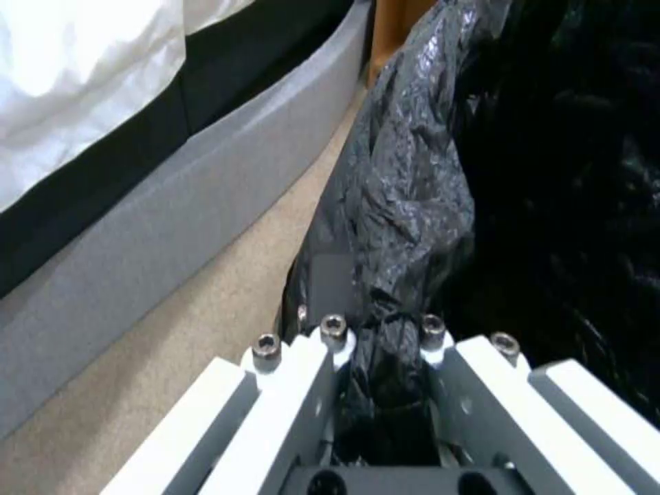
What's the depth of the crinkly black liner near (406, 207) in this frame?
=> ~10.8 centimeters
What's the depth of the spot at pixel (77, 403) in this frame?
=> ~48.6 centimeters
What's the depth of the spot at pixel (326, 53) in this frame?
=> ~79.1 centimeters
What's the depth of the spot at pixel (442, 49) in this frame?
=> ~12.9 centimeters
